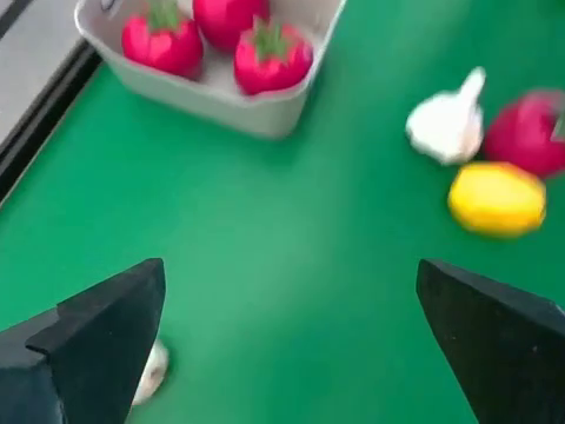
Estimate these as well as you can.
Q1. If a cloth were dragged sideways across the view toward the right, which would be the final one it met, the red tomato at (221, 25) or the garlic bulb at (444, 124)?
A. the red tomato
B. the garlic bulb
A1. B

Q2. Which piece, left or right, would the red tomato at (221, 25) land in if the picture were sliced top to bottom at a point between the red tomato at (221, 25) and the garlic bulb?
A. right
B. left
A2. B

